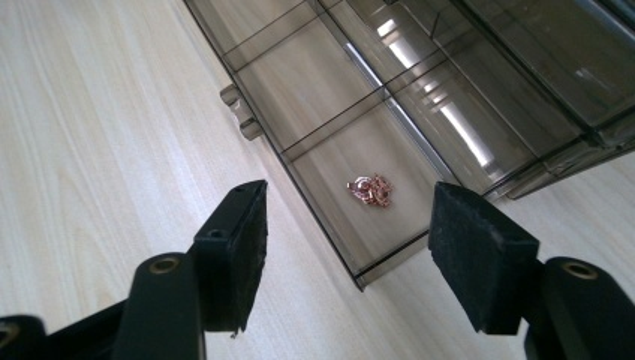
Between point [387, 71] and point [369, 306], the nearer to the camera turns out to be point [369, 306].
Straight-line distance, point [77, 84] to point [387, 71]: 20.9 cm.
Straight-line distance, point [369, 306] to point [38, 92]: 26.2 cm.
